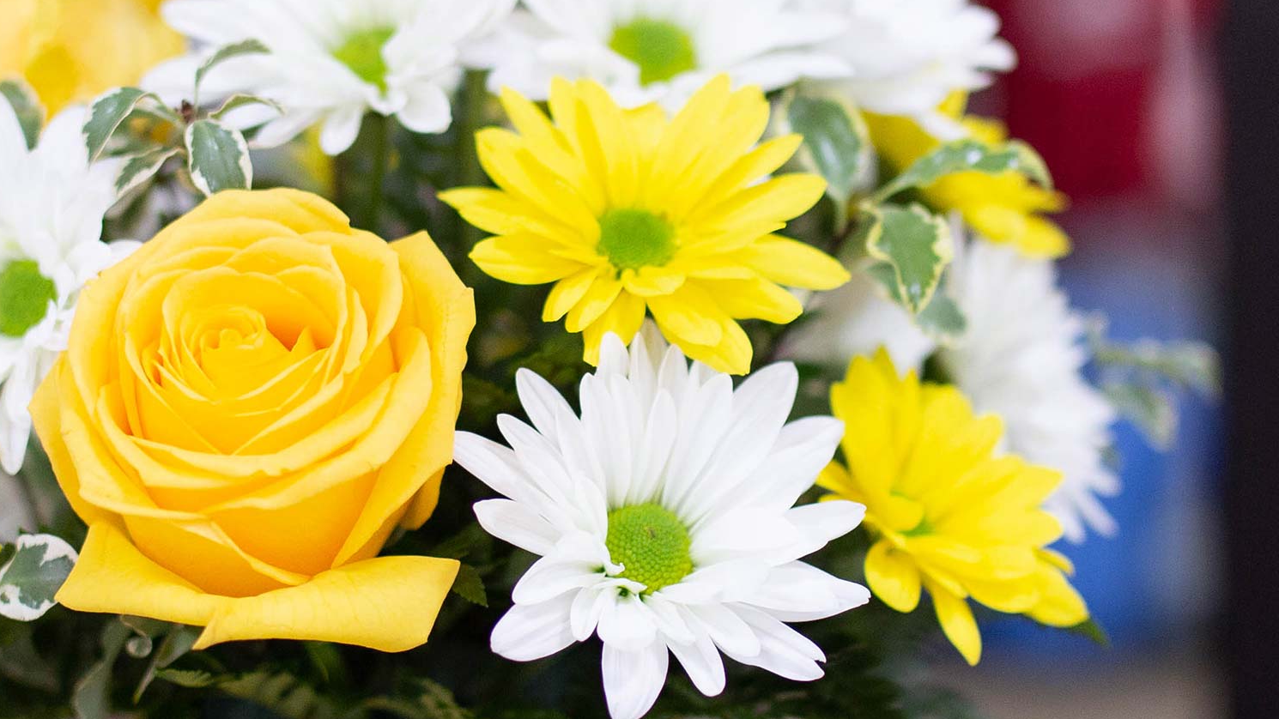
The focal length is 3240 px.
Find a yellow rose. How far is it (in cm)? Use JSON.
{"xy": [263, 425], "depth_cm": 50.1}
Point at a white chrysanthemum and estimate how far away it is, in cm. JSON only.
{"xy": [663, 520], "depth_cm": 51.2}
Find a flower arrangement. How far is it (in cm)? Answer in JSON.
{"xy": [393, 322], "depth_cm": 50.5}
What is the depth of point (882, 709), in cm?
53.3
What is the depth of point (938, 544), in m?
0.522
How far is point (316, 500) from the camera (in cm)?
50.2
